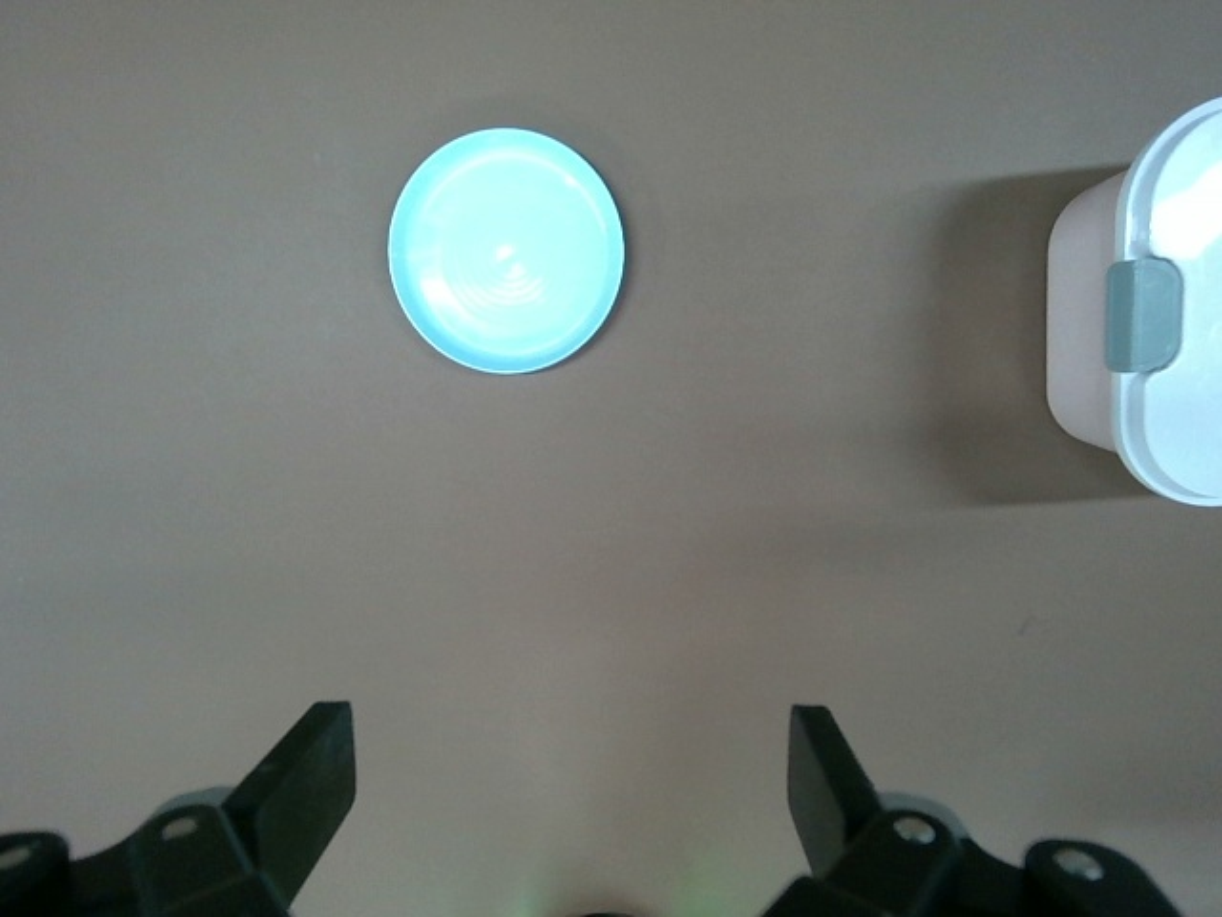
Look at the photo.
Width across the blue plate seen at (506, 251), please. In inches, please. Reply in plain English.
For the blue plate seen at (506, 251), the width is 7.3 in.

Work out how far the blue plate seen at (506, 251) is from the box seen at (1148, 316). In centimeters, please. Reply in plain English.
Between the blue plate seen at (506, 251) and the box seen at (1148, 316), the distance is 43.5 cm.

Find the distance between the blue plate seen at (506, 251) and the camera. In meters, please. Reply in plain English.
In camera coordinates, the blue plate seen at (506, 251) has a depth of 0.584 m.

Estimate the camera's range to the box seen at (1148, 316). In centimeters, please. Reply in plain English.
The box seen at (1148, 316) sits 42.7 cm from the camera.

